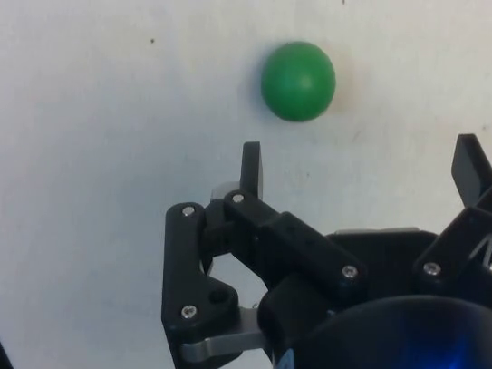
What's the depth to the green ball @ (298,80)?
Its depth is about 299mm.
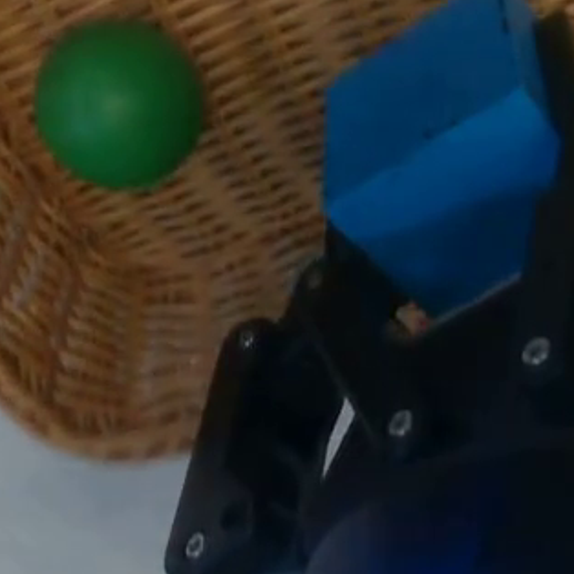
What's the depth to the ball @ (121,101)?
Its depth is about 277mm.
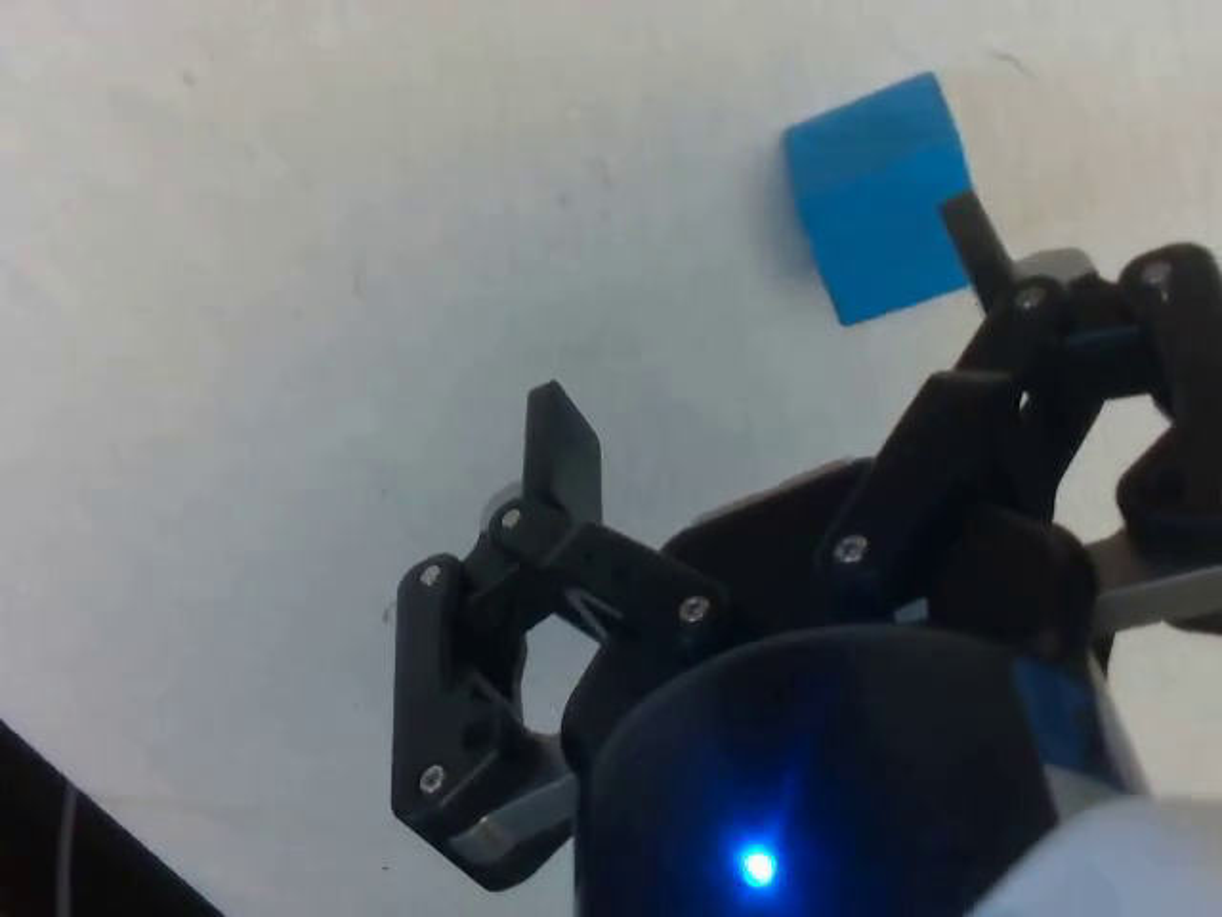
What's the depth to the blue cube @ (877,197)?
Its depth is about 338mm.
